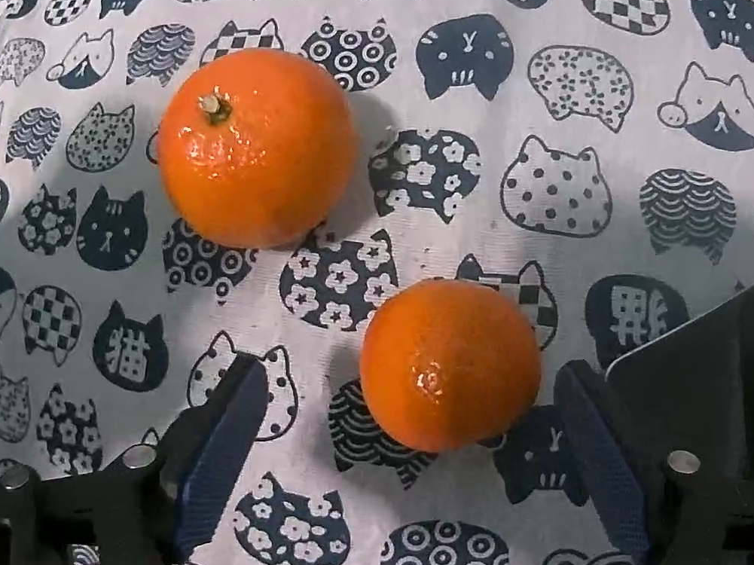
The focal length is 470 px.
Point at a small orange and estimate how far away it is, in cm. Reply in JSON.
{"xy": [450, 367], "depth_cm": 10.6}
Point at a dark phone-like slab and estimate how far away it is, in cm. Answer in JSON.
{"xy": [728, 355], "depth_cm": 12.5}
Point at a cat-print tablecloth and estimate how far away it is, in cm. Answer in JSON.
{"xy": [615, 122], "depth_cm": 15.8}
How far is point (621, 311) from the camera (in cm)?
14.3
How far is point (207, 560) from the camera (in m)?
0.127
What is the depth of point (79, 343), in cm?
15.8
